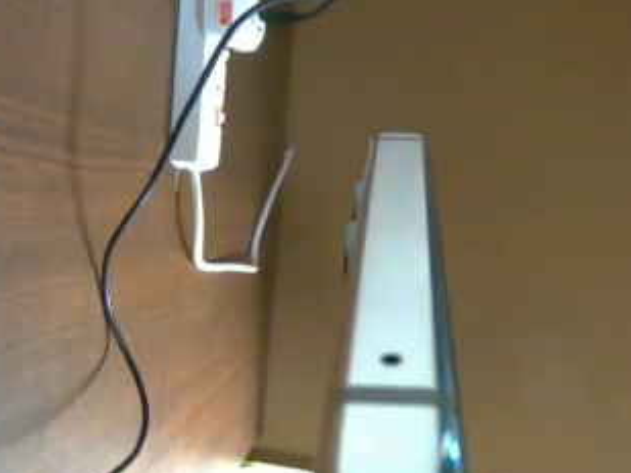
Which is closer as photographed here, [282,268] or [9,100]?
[9,100]

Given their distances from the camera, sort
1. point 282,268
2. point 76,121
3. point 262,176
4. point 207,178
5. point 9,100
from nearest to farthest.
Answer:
1. point 9,100
2. point 76,121
3. point 207,178
4. point 262,176
5. point 282,268

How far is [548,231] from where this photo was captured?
0.893 meters

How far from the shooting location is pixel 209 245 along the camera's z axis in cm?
67.6

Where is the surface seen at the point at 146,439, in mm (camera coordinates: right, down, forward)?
(-139, 169, 564)

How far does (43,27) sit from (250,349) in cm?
56.2

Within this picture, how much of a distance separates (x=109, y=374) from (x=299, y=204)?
521mm

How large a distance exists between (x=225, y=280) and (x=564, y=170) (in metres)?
0.485

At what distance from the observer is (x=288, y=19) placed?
3.046 ft

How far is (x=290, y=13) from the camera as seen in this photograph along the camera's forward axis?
93.8cm

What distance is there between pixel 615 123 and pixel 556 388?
0.379m

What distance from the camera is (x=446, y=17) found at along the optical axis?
3.022 ft

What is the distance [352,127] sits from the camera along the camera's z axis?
953 millimetres

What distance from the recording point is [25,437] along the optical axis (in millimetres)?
393

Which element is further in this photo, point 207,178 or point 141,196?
point 207,178

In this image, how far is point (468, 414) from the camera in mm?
918

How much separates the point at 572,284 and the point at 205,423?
52.1 centimetres

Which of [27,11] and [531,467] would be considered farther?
[531,467]

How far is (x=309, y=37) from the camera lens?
38.03 inches

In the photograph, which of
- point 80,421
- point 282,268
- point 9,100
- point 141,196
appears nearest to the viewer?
point 9,100

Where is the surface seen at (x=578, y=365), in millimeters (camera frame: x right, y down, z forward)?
(370, 182, 887)

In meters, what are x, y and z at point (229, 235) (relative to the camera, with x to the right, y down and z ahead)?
(-0.090, 0.000, 0.742)

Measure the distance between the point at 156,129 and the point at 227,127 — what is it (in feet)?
0.584
